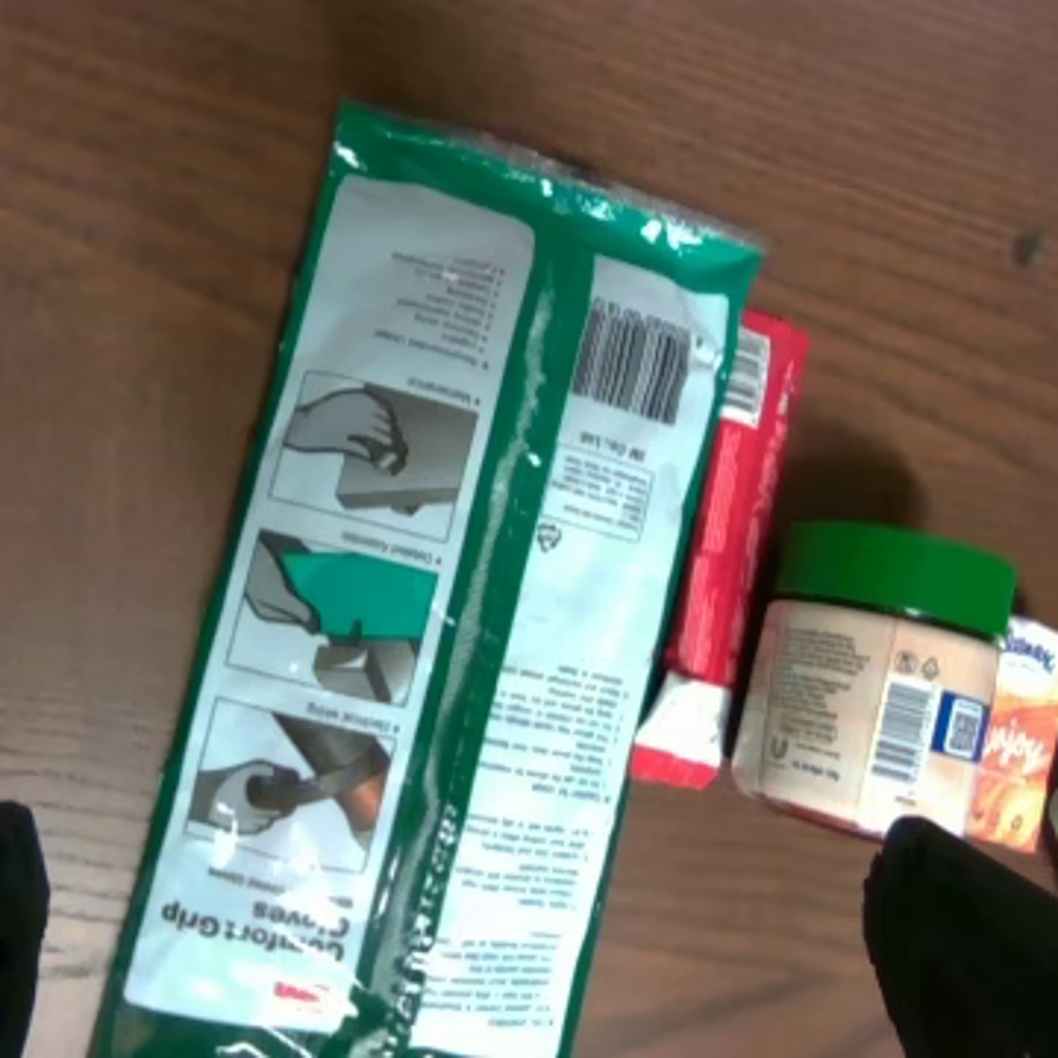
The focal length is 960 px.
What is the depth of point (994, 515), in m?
0.341
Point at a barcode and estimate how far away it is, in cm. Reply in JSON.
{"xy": [633, 348], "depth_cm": 29.0}
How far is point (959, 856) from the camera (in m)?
0.082
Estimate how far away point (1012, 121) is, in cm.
34.9
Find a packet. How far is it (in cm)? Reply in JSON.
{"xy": [374, 883], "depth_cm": 26.4}
